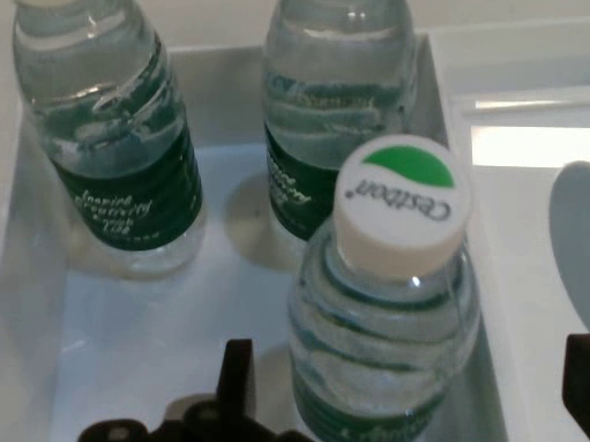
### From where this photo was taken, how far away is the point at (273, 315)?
35.2 cm

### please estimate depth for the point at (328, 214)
30.5 cm

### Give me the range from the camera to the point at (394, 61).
25.0 cm

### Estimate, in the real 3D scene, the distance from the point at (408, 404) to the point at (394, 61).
11.8 cm

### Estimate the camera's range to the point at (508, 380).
25.5 cm

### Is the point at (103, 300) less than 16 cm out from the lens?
no

